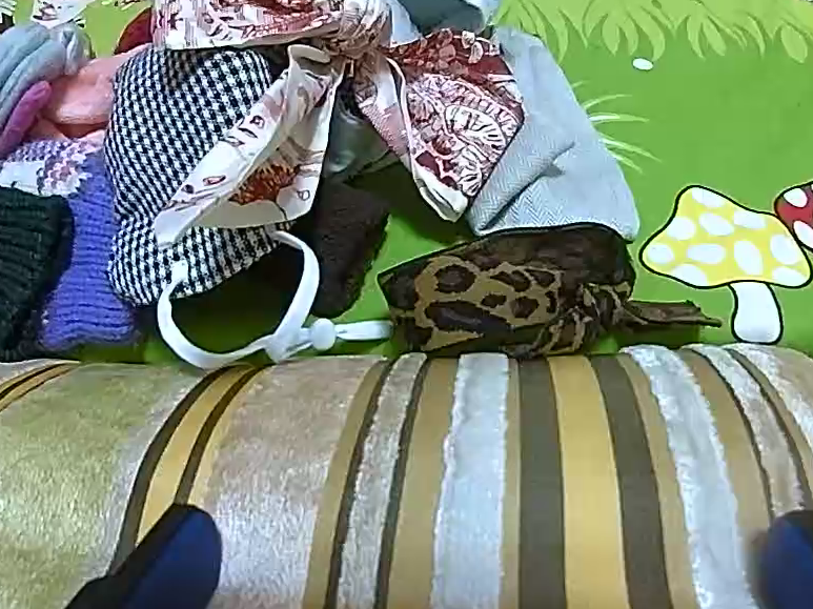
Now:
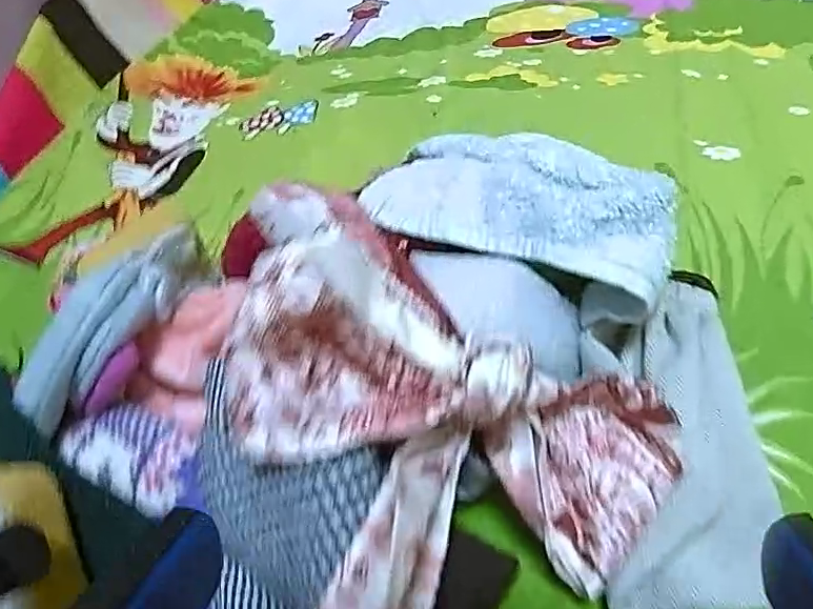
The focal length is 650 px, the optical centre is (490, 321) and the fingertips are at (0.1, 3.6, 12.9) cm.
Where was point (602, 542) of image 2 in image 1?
[460, 164]
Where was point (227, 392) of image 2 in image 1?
[152, 9]
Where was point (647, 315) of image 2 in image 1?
[483, 24]
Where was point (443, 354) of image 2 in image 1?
out of view
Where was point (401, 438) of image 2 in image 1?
[290, 48]
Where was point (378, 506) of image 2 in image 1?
[271, 90]
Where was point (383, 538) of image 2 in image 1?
[276, 107]
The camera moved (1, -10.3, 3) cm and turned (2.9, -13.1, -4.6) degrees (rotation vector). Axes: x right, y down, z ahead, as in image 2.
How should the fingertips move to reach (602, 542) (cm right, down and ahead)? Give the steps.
In image 1: (460, 164)
Lens distortion: small
Without the rotation = (460, 164) rotated by (-2.9, 13.1, 4.6) degrees = (621, 200)
Shift in y = 200 - 542 = -342 px
Pixels from centre = 200 - 321 = -121 px
Depth = (focal length × move down - pixels from centre × move ahead) / shift = (650 × (-10.3) - (-121) × 3) / (-342) = (-6695 - (-363)) / (-342) = -6332 / (-342) = 18.5 cm
Right of the camera ≈ 3.3 cm
Down from the camera ≈ 6.6 cm
From the fingertips = (right, down, depth) - fingertips = (3.3, 6.6, 18.5) - (0.1, 3.6, 12.9) = (3.2, 3.0, 5.6) cm
Is that point where the fingertips would close? no
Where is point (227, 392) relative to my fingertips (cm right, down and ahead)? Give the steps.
In image 1: (152, 9)
Lens distortion: too large to triangulate
Depth ≈ 14.2 cm
Right of the camera ≈ -6.1 cm
Down from the camera ≈ 1.7 cm
From the fingertips = (right, down, depth) - fingertips = (-6.1, 1.7, 14.2) - (0.1, 3.6, 12.9) = (-6.2, -1.9, 1.3) cm
Is that point where the fingertips would close? no
